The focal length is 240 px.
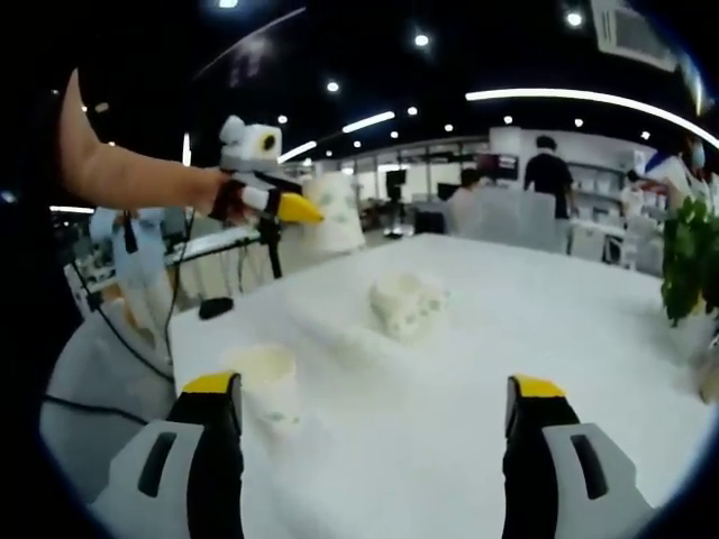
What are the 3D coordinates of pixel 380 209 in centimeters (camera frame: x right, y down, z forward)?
(21.6, -149.9, 548.8)

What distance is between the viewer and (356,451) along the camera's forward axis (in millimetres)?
189

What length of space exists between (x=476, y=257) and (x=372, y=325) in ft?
1.814

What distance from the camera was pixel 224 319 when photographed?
1.518 ft

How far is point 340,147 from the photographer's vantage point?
5446 millimetres

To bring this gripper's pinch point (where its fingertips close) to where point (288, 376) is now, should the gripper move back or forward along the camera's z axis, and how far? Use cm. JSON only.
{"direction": "forward", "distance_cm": 5.9}

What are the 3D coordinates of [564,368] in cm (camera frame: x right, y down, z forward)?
(28.5, 14.2, 24.3)

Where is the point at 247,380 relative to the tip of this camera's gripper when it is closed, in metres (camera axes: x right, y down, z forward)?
(-0.132, 0.049, 0.066)

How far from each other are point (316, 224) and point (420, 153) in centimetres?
573.0

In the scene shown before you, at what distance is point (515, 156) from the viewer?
93.19 inches

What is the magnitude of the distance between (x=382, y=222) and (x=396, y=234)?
63.2 centimetres

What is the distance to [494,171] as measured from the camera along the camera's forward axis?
252.5 centimetres

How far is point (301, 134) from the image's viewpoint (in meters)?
4.730

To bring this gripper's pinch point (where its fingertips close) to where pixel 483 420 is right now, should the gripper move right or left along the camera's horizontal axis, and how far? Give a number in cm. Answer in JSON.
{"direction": "right", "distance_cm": 11.3}

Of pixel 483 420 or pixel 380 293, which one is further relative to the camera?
pixel 380 293

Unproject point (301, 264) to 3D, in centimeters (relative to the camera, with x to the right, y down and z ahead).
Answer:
(-109.8, -13.4, 365.9)

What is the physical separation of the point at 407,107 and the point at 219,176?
477.4 cm

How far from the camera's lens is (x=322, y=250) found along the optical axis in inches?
9.95

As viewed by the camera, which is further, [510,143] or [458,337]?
[510,143]

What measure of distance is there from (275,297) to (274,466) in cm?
45.2

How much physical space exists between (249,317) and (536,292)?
680mm

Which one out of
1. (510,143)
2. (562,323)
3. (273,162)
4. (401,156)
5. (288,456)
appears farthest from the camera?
(401,156)

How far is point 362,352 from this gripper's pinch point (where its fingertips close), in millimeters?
236

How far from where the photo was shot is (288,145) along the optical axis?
206.87 inches

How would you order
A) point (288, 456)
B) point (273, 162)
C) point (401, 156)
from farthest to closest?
1. point (401, 156)
2. point (273, 162)
3. point (288, 456)

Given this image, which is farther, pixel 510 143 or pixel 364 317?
pixel 510 143

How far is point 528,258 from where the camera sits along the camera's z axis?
75.2cm
